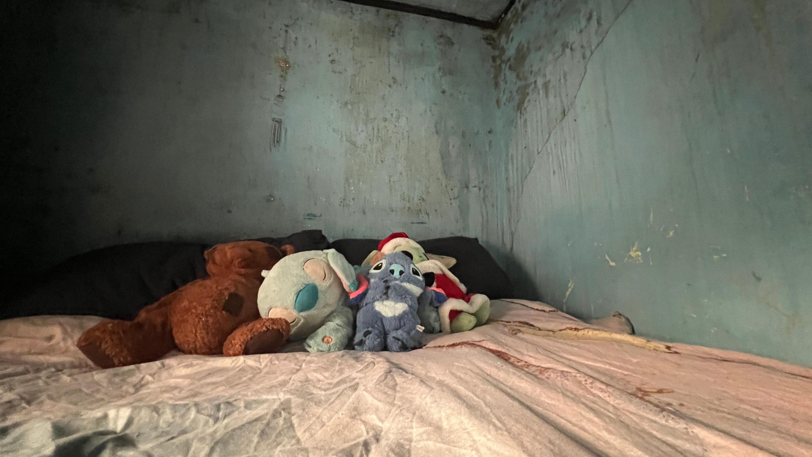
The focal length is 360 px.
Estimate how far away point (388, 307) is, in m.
0.973
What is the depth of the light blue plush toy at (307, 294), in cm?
98.7
